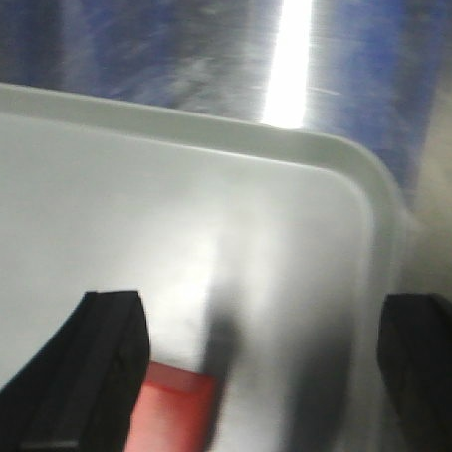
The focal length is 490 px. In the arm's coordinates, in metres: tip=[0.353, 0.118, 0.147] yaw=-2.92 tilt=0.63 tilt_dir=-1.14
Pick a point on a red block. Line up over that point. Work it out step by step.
Red block: pixel (171, 412)
Going straight down, the gripper lands at: (277, 321)
Error right in the image ≈ -0.032 m
Error up in the image ≈ -0.029 m
Image right, in the arm's axes = (cos(yaw), sin(yaw)) = (cos(-2.92), sin(-2.92)) = (-0.976, -0.220)
Image up, in the arm's axes = (-sin(yaw), cos(yaw)) = (0.220, -0.976)
Move = error right × image right + error up × image up = -0.032 × (-0.976, -0.220) + (-0.029) × (0.220, -0.976) = (0.025, 0.035) m
Goal = tip + move = (0.353, 0.118) + (0.025, 0.035) = (0.378, 0.153) m
Length of the move = √(0.025² + 0.035²) = 0.043 m
Lined up before the move (within 0.02 m)? 0.043 ≥ 0.02, so no
